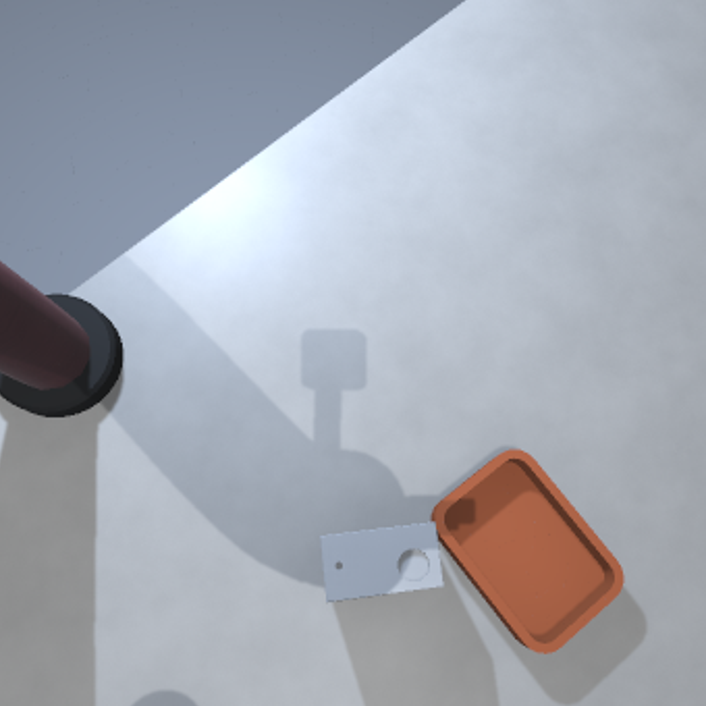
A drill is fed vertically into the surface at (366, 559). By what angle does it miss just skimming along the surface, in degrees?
90
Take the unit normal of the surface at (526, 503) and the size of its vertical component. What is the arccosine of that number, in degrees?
0
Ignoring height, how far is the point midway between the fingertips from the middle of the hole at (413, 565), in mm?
45
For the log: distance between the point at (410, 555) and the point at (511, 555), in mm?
99
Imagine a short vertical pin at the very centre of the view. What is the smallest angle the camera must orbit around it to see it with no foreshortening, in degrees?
73
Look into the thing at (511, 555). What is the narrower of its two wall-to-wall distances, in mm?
76
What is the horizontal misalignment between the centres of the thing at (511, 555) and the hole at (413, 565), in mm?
87
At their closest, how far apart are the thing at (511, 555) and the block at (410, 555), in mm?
5
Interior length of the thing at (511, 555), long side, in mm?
115
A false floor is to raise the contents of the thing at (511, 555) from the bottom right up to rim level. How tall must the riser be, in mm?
19
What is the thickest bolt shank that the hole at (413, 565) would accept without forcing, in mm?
20
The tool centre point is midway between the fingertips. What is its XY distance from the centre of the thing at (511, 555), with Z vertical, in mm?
121
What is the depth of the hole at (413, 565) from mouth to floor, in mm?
3
